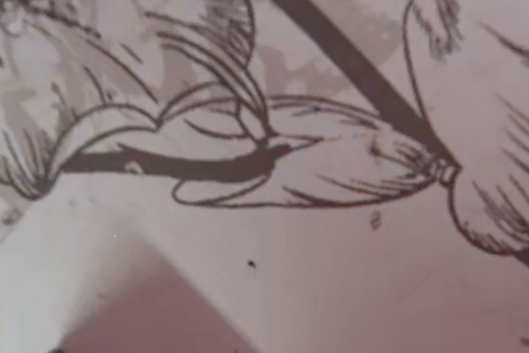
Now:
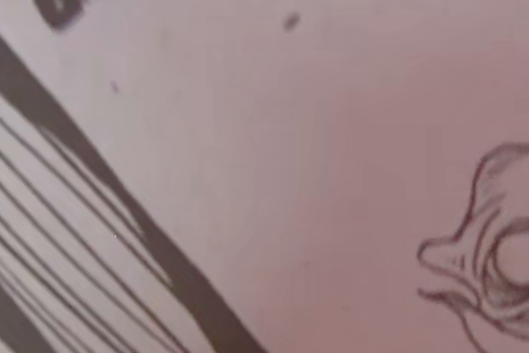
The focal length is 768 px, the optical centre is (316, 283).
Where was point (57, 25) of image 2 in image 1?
out of view
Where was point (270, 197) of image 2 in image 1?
out of view
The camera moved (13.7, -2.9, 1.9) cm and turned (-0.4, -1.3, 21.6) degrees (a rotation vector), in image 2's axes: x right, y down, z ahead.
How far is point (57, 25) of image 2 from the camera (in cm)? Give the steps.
In image 1: out of view, so can't triangulate
Estimated depth ≈ 10.7 cm
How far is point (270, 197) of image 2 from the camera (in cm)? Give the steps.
In image 1: out of view, so can't triangulate
Estimated depth ≈ 11.3 cm
